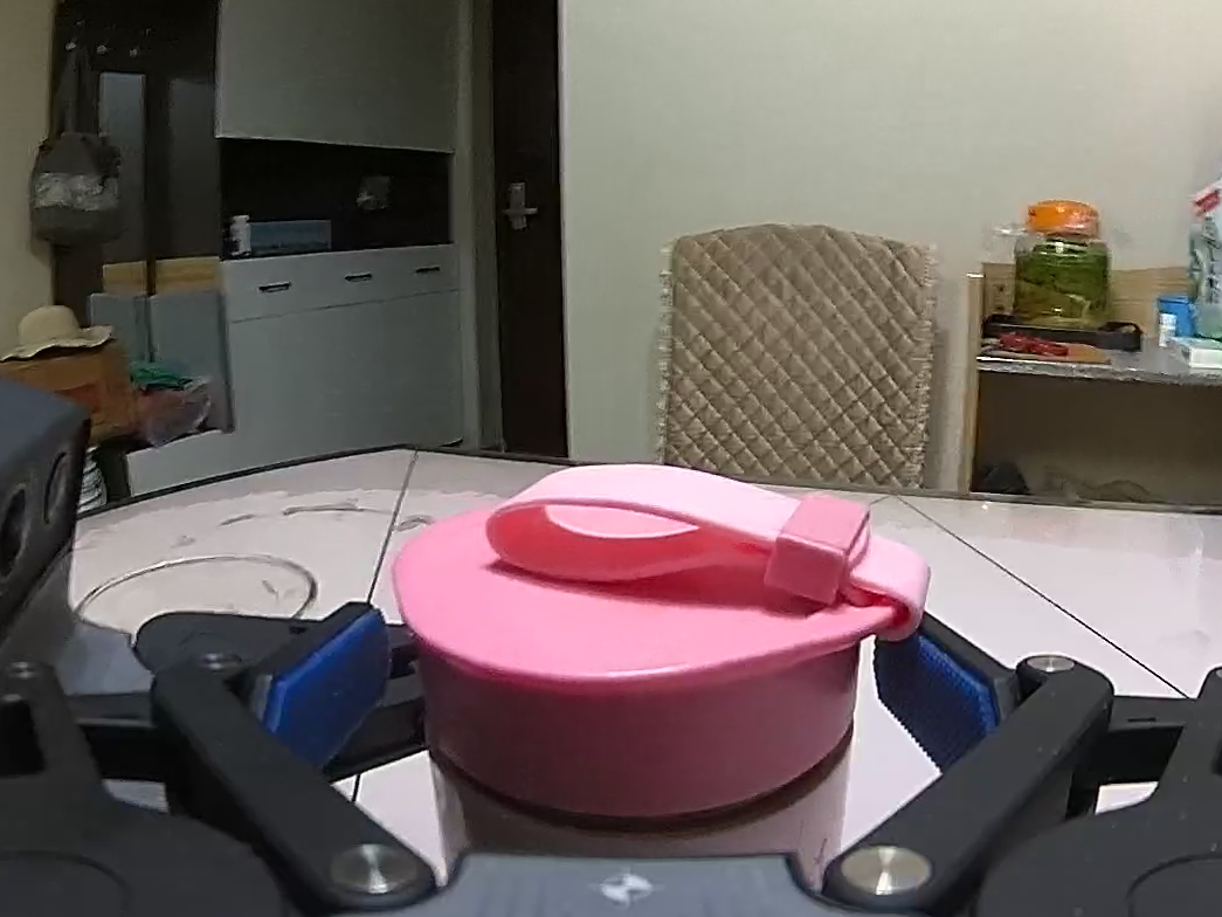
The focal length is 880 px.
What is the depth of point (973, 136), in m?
1.238
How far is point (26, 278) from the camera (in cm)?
199.3
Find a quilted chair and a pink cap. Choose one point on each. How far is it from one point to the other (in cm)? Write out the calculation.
Quilted chair: pixel (796, 354), depth ≈ 128.7 cm
Pink cap: pixel (639, 676), depth ≈ 11.0 cm
Gap across the image ≈ 27.2 cm
Depth gap = 128.7 − 11.0 = 117.7 cm
Straight-line distance = √(gap across the image² + depth gap²) = √(27.2² + 117.7²) = 120.8 cm
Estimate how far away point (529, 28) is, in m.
3.125
